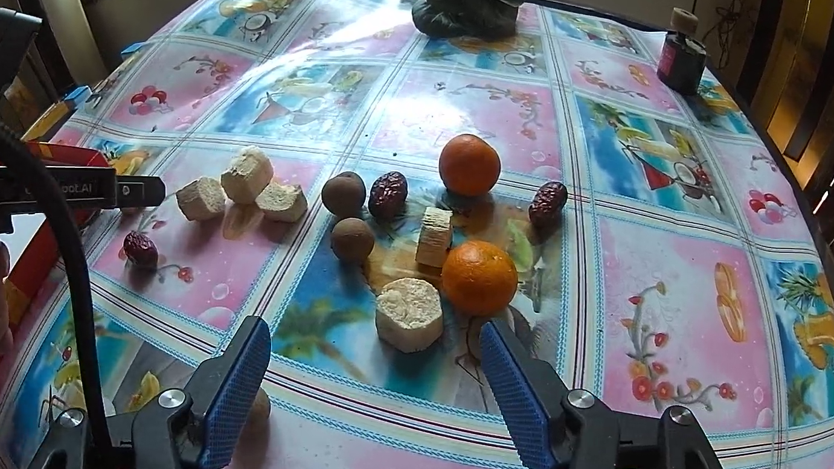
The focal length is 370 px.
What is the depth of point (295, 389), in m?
0.148
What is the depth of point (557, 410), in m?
0.069
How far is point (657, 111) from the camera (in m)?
0.263
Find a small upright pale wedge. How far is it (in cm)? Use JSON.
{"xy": [433, 236], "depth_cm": 16.8}
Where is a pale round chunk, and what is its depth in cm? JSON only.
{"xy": [409, 314], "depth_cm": 14.9}
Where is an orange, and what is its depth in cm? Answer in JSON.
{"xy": [480, 277], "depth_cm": 14.6}
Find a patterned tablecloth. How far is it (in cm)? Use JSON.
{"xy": [667, 344], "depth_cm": 13.5}
